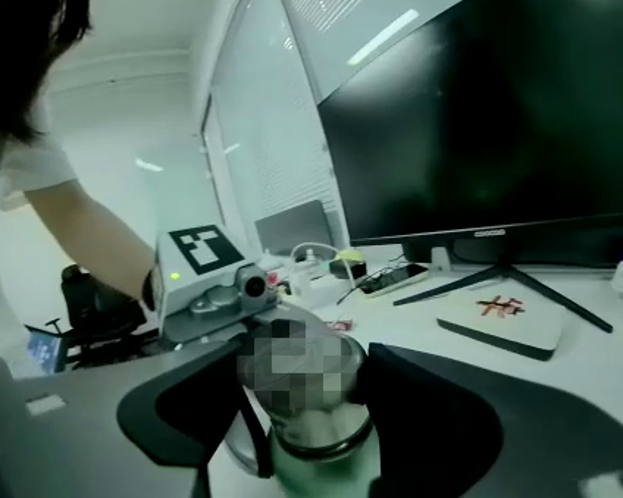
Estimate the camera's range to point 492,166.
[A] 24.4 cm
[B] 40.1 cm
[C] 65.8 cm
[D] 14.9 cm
A
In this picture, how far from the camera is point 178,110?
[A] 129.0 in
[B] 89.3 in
B
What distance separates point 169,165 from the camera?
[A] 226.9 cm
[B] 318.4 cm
A
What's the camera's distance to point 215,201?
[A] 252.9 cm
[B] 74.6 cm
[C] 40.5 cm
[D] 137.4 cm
A
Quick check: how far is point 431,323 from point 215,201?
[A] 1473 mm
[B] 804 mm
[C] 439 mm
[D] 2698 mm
D
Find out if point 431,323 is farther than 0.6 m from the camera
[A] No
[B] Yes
A
